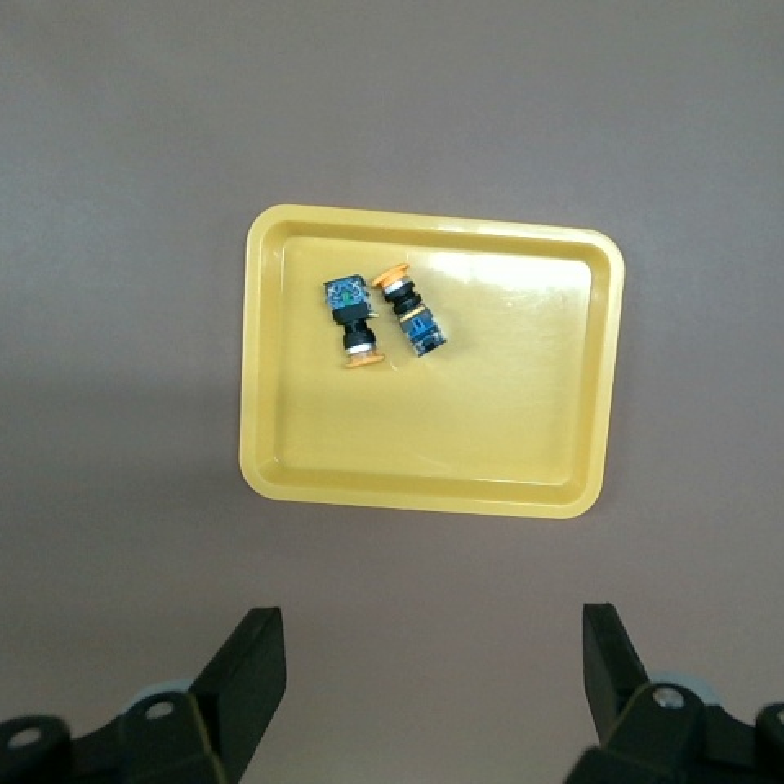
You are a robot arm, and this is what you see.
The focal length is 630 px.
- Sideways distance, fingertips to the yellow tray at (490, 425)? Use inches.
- Something like 1.2 inches right.
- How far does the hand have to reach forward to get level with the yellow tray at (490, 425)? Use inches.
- About 17.2 inches, forward only.
